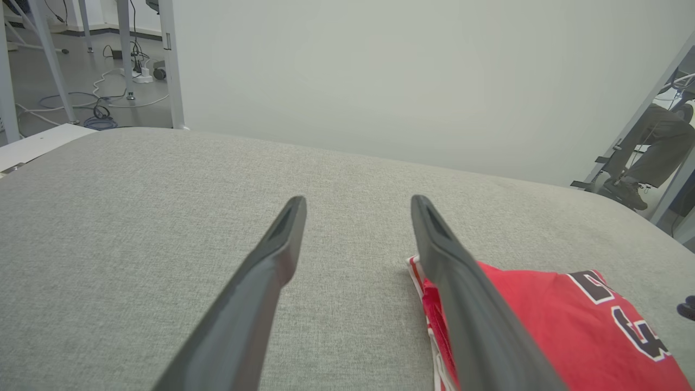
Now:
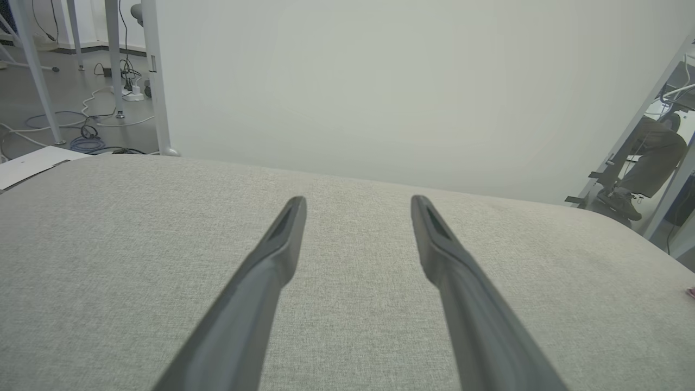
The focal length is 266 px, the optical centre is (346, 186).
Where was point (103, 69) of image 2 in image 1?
[112, 52]
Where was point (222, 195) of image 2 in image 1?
[241, 164]
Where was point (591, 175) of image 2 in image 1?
[597, 159]
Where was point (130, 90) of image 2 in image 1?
[139, 72]
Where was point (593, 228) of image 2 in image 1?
[597, 208]
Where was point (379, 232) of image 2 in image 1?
[389, 201]
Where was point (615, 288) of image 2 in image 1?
[614, 260]
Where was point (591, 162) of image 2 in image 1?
[598, 148]
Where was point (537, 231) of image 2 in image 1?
[541, 207]
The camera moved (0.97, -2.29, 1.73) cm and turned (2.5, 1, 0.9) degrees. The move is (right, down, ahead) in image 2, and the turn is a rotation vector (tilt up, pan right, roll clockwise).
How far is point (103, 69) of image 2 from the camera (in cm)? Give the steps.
Same point in image 1: (112, 52)
Lens distortion: too large to triangulate
Depth by eye: about 196.6 cm
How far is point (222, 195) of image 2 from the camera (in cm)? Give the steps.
Same point in image 1: (241, 164)
Lens distortion: small
Without the rotation = (241, 164) rotated by (-2.5, -1, -0.9) degrees = (236, 177)
Parallax in y = 177 - 195 = -18 px
Pixels from centre = 177 - 186 = -9 px
Depth = (focal length * move down - pixels from centre * move ahead) / parallax = (266 * (-2.29) - (-9) * 1.73) / (-18) = (-609.14 - (-15.57)) / (-18) = -593.57 / (-18) = 33.0 cm
